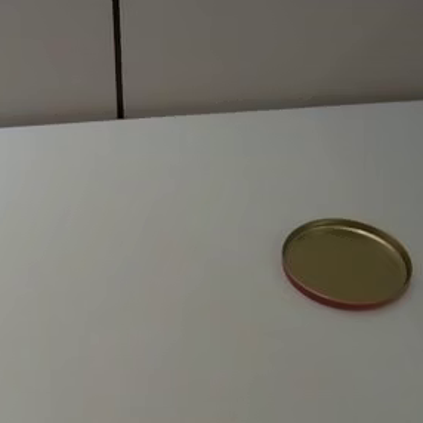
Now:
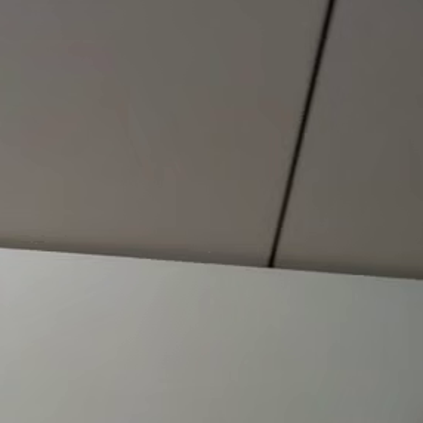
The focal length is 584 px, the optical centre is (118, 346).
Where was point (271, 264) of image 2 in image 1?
[120, 115]
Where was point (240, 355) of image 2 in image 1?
[80, 209]
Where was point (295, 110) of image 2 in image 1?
out of view
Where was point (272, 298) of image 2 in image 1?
[117, 148]
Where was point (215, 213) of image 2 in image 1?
[41, 65]
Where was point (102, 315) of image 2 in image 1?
out of view
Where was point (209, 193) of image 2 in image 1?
[28, 39]
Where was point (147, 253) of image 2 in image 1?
out of view
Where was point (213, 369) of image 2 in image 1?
[50, 226]
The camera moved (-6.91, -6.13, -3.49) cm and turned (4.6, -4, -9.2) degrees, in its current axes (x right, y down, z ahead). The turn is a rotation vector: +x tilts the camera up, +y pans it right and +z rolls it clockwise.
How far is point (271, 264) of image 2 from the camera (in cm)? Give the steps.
Same point in image 1: (120, 115)
Lens distortion: small
With the camera's turn undone = (120, 115) rotated by (-4.6, 4, 9.2) degrees = (192, 173)
Parallax in y = 173 − 264 = -91 px
Pixels from centre = 173 − 346 = -173 px
Depth = (focal length × move down − pixels from centre × move ahead) ÷ parallax = (584 × (-6.13) − (-173) × (-3.49)) ÷ (-91) = (-3579.92 − 603.77) ÷ (-91) = -4183.69 ÷ (-91) = 46.0 cm
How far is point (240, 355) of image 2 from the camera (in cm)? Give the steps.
Same point in image 1: (80, 209)
Lens distortion: small
With the camera's turn undone = (80, 209) rotated by (-4.6, 4, 9.2) degrees = (139, 257)
Parallax in x = 139 − 240 = -101 px
Pixels from centre = 139 − 118 = 21 px
Depth = (focal length × move right − pixels from centre × move ahead) ÷ parallax = (584 × (-6.91) − 21 × (-3.49)) ÷ (-101) = (-4035.44 − (-73.29)) ÷ (-101) = -3962.15 ÷ (-101) = 39.2 cm
